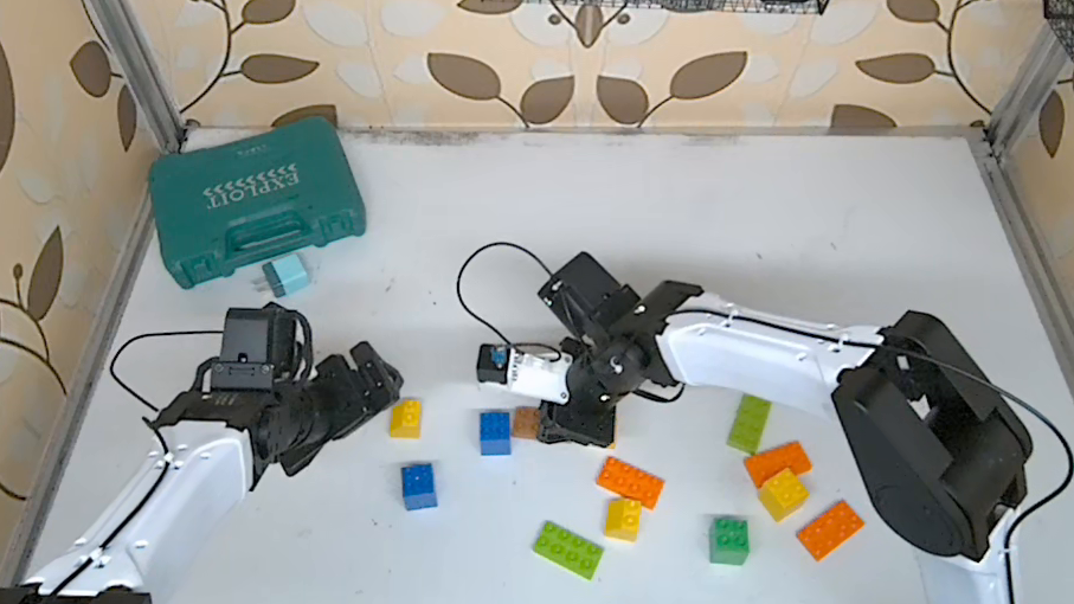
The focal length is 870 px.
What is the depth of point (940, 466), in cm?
52.5
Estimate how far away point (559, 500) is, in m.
0.895
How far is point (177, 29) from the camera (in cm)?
113.0
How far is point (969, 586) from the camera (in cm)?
56.7
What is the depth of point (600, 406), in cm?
82.8
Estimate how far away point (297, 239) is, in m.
1.077
